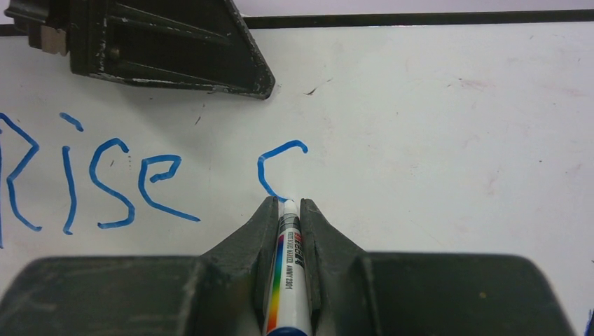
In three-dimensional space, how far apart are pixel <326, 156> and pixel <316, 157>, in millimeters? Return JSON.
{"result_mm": 6}
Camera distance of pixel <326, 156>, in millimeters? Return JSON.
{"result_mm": 177}
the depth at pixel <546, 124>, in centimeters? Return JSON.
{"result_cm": 17.4}
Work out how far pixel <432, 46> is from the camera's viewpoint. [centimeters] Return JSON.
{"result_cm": 16.3}
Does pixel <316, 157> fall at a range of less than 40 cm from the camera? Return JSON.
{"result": true}
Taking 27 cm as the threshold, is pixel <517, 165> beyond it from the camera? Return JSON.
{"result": false}
